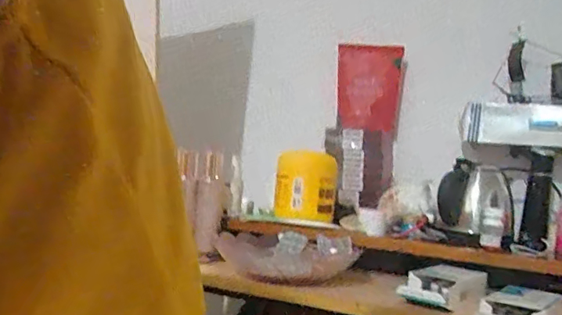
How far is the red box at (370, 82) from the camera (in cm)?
112.0
